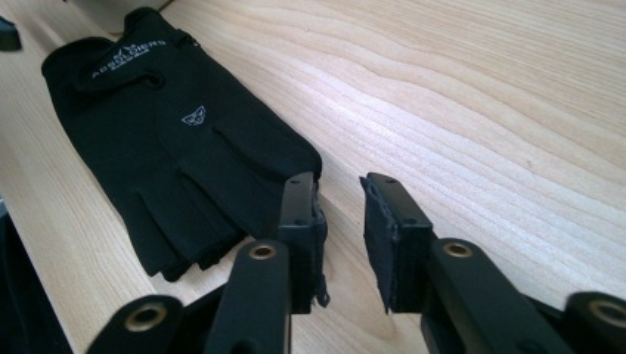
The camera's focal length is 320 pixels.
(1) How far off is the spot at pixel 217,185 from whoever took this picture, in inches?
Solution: 6.7 inches
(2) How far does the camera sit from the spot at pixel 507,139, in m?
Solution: 0.162 metres
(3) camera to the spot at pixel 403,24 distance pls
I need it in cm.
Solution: 21.2 centimetres
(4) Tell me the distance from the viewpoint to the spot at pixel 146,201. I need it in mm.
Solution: 174 millimetres
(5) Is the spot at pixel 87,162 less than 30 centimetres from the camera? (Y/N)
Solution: Y
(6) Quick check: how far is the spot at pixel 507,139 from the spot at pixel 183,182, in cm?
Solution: 17.2 centimetres
